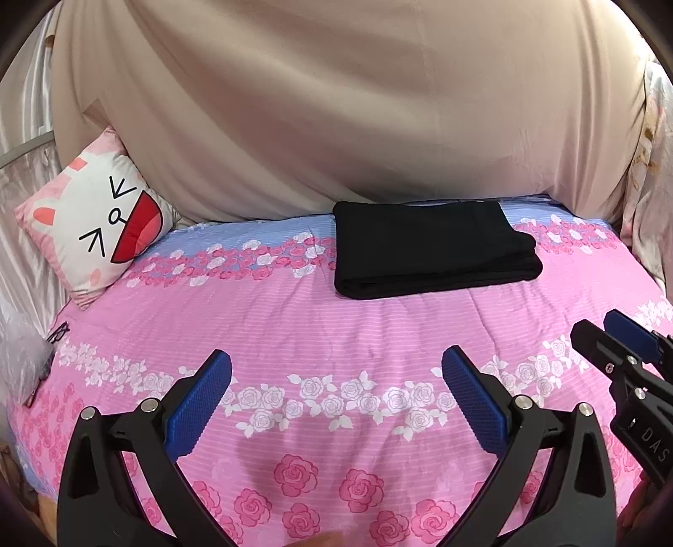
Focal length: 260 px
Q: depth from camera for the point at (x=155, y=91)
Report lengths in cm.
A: 32.7
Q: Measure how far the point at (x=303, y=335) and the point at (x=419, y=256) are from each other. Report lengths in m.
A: 0.179
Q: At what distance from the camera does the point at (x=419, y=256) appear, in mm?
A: 329
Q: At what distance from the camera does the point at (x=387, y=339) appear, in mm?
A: 275
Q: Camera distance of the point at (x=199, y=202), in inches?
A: 21.3
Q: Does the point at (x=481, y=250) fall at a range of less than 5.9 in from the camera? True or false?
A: false
